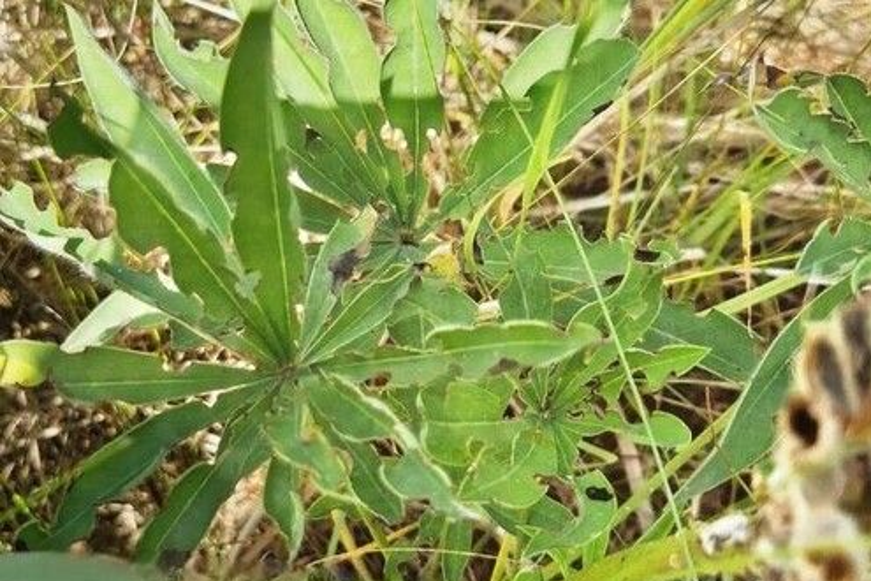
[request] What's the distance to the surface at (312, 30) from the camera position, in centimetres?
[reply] 49.2
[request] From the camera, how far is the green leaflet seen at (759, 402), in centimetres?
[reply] 51.2
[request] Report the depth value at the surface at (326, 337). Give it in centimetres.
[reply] 48.3
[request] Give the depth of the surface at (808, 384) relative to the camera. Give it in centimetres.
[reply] 35.7
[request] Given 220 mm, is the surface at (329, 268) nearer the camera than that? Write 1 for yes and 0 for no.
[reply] 0
